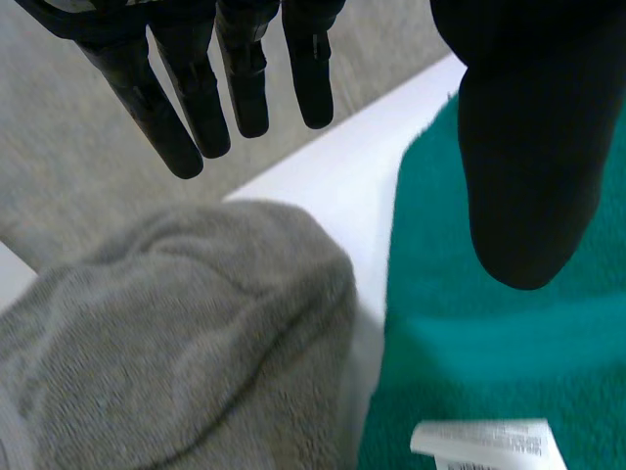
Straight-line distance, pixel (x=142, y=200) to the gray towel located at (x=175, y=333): 42.3 centimeters.
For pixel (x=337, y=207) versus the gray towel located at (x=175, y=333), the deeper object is pixel (x=337, y=207).
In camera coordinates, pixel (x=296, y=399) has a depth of 21.4 centimeters.
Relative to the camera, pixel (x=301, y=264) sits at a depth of 26.8 centimeters.
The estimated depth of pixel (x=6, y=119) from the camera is 50.5 centimeters.
